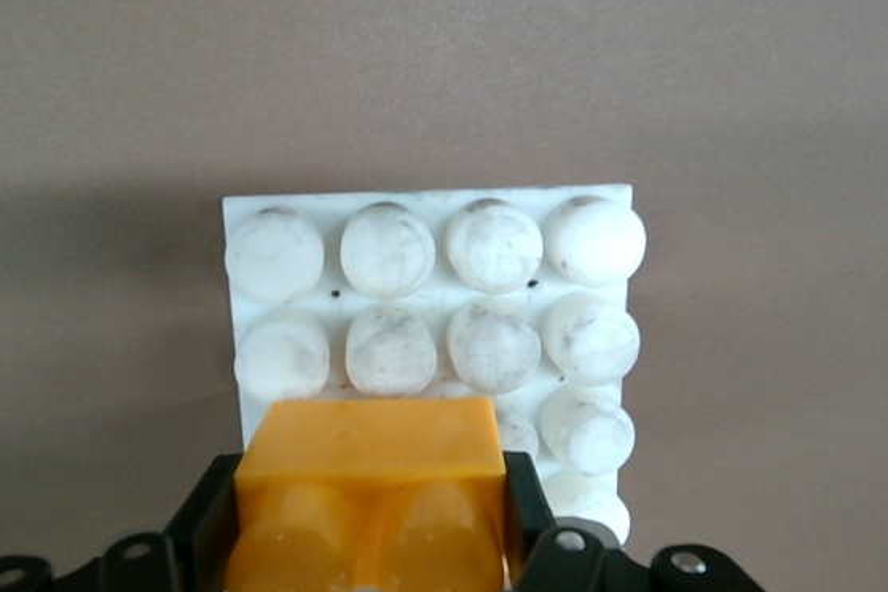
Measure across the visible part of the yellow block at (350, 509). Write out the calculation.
Physical size ≈ 5.8 cm
Edges: (239, 509), (502, 509)
Size in the image = 502 - 239 = 263 px
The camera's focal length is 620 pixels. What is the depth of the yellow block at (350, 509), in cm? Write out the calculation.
Depth = focal length · physical size / size in the image = 620 · 5.8 / 263 = 13.7 cm
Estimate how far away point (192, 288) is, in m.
0.194
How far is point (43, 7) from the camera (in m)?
0.172
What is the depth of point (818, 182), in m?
0.212
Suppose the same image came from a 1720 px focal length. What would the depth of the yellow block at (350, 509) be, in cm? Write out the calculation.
Depth = focal length · physical size / size in the image = 1720 · 5.8 / 263 = 37.9 cm
